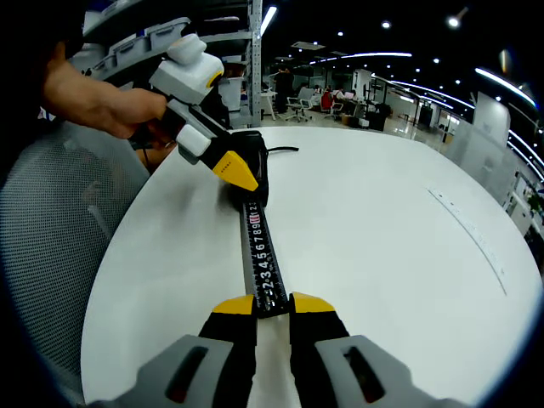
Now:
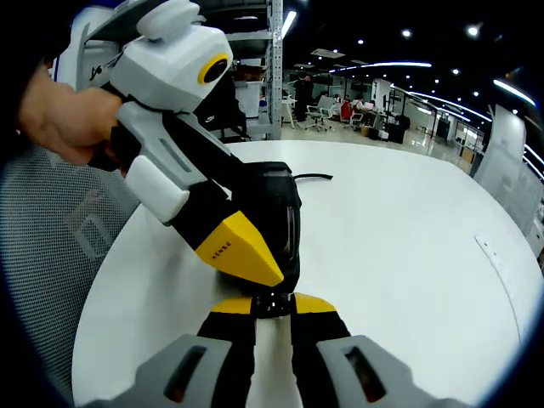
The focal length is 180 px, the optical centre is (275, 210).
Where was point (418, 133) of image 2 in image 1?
[400, 120]
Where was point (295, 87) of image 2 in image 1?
[275, 80]
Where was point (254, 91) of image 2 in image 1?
[235, 86]
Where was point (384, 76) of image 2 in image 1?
[365, 67]
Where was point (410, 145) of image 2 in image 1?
[391, 132]
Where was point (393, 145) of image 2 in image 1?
[373, 131]
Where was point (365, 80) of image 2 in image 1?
[345, 70]
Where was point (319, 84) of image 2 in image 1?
[299, 76]
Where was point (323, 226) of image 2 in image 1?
[288, 177]
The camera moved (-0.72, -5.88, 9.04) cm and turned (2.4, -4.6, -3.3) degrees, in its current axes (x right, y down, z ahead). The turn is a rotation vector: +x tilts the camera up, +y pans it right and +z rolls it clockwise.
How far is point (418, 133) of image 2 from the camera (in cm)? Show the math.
In image 1: (400, 120)
Lens distortion: too large to triangulate
Depth: about 378.4 cm
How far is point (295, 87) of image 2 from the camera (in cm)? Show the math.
In image 1: (275, 80)
Lens distortion: too large to triangulate
Depth: about 393.9 cm
